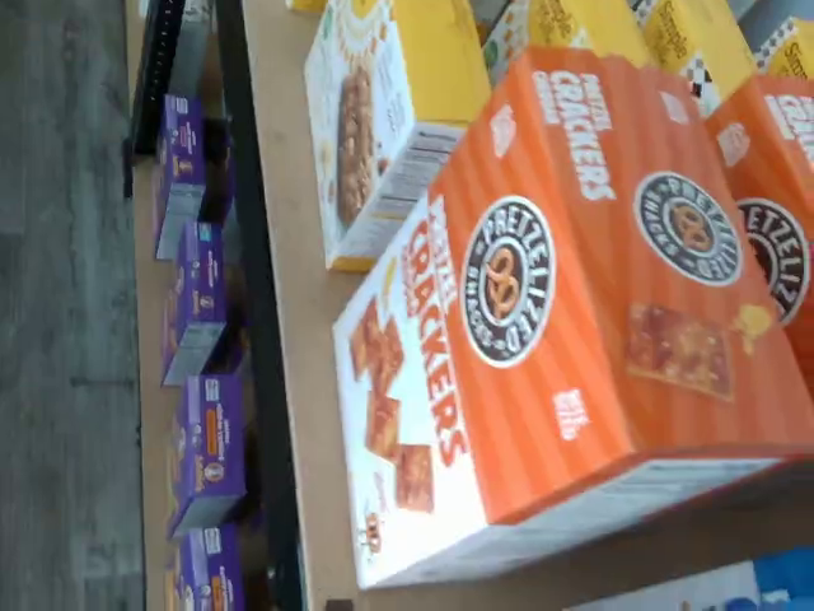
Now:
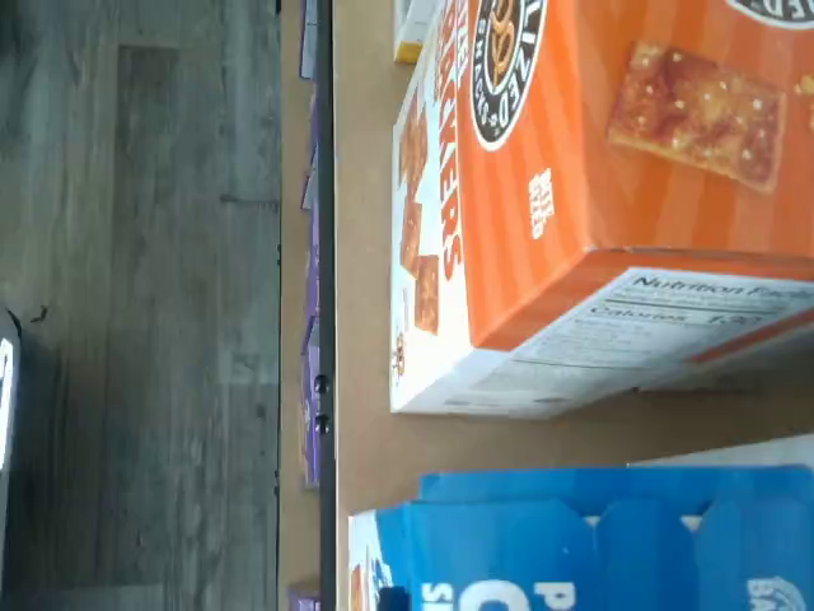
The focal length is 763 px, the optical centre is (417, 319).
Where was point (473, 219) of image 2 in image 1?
[482, 419]
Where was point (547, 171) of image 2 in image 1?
[575, 391]
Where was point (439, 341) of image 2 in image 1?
[435, 520]
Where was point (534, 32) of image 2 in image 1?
[543, 289]
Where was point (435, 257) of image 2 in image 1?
[426, 447]
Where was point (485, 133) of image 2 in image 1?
[489, 353]
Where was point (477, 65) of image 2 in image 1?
[470, 300]
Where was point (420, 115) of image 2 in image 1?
[385, 324]
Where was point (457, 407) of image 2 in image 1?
[428, 577]
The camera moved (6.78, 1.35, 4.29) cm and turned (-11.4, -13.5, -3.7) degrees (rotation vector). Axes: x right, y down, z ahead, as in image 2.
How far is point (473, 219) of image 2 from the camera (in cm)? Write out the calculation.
Same point in image 1: (482, 419)
Lens distortion: small
With the camera's turn undone = (482, 419) rotated by (11.4, 13.5, 3.7) degrees = (668, 277)
Disparity in x = 668 - 473 = 195 px
Pixels from centre = 668 - 417 = 251 px
Depth = (focal length * move right - pixels from centre * move ahead) / disparity = (763 * 6.78 - 251 * 4.29) / 195 = (5173.14 - 1076.79) / 195 = 4096.35 / 195 = 21.0 cm
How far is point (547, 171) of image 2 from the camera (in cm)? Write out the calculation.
Same point in image 1: (575, 391)
Lens distortion: small
With the camera's turn undone = (575, 391) rotated by (11.4, 13.5, 3.7) degrees = (776, 255)
Disparity in x = 776 - 547 = 229 px
Pixels from centre = 776 - 417 = 359 px
Depth = (focal length * move right - pixels from centre * move ahead) / disparity = (763 * 6.78 - 359 * 4.29) / 229 = (5173.14 - 1540.11) / 229 = 3633.03 / 229 = 15.9 cm
